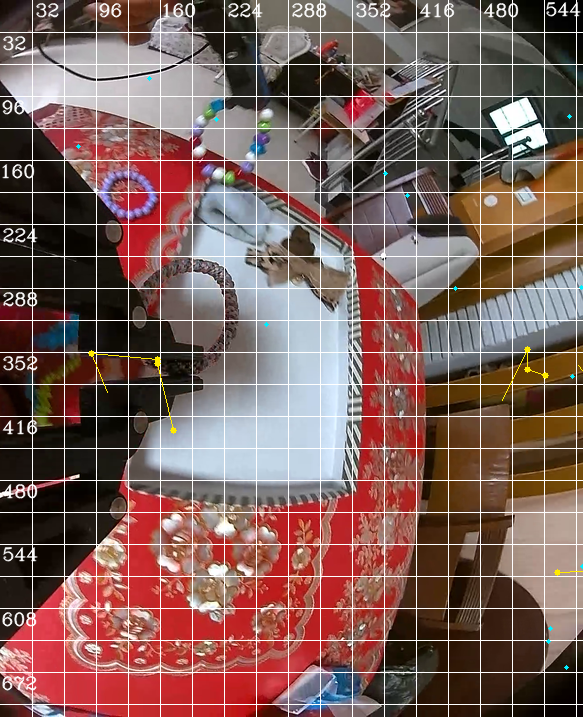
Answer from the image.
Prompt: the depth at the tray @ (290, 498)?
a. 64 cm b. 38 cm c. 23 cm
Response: c

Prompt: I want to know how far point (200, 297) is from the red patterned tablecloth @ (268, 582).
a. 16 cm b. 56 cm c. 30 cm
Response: c

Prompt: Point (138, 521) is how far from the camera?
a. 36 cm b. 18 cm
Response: b

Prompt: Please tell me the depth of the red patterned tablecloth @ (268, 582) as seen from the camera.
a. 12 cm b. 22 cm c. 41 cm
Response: b

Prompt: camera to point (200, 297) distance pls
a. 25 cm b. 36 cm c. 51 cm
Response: a

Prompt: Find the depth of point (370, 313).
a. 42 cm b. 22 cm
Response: a

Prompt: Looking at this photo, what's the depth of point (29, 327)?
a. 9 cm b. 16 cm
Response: b

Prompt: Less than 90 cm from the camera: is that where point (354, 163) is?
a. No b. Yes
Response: a

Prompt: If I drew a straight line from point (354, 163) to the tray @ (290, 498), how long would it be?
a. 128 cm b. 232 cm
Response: b

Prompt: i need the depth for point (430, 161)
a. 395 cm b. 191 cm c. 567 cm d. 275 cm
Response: b

